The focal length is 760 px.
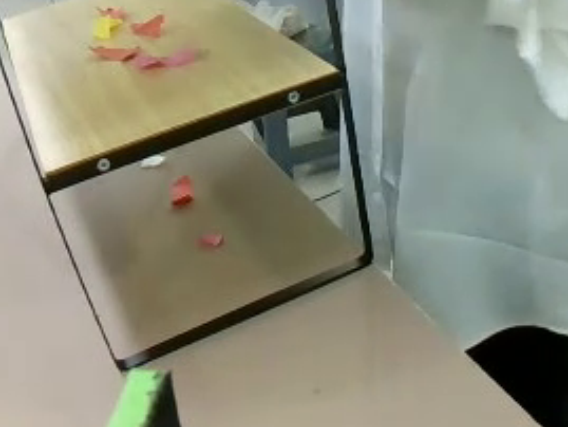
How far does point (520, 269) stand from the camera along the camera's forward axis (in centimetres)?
62.2

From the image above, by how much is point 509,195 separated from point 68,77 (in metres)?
0.366

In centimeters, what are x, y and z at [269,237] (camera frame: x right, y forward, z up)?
(-1.3, 63.9, -2.1)

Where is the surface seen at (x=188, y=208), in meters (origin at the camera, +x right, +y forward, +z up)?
(-0.088, 0.701, 0.004)

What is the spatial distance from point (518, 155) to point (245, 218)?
242 millimetres

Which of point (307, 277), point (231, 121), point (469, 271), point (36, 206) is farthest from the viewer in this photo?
point (36, 206)

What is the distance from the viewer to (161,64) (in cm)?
57.1

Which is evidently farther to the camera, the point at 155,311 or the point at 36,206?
the point at 36,206

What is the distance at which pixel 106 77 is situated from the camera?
568mm

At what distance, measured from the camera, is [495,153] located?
581 mm

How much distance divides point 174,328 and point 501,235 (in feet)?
0.908

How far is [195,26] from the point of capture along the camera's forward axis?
63.0 centimetres

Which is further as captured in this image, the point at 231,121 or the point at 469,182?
the point at 469,182

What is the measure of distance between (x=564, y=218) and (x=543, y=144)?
0.063m

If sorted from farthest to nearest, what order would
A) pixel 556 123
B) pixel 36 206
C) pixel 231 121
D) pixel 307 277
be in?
pixel 36 206 > pixel 307 277 > pixel 556 123 > pixel 231 121

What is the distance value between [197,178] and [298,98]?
272 millimetres

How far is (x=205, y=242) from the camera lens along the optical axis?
652mm

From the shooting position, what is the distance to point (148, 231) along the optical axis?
679 millimetres

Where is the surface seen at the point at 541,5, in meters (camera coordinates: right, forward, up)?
(0.161, 0.446, 0.130)

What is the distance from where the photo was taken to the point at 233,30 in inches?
24.00

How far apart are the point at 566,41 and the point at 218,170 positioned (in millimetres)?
381

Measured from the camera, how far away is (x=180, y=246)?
650mm
